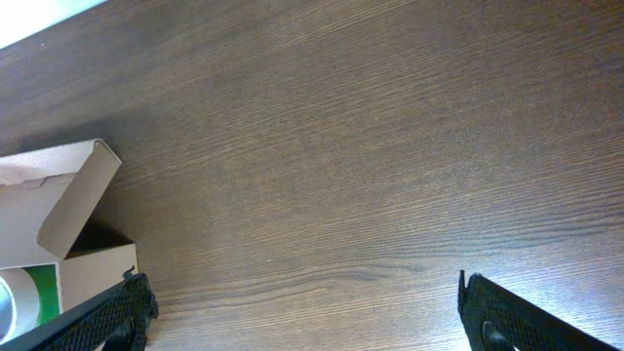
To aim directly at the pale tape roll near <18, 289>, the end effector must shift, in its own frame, down.
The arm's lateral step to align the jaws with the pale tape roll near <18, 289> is 32 cm left.
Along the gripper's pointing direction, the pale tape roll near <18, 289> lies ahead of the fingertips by 19 cm.
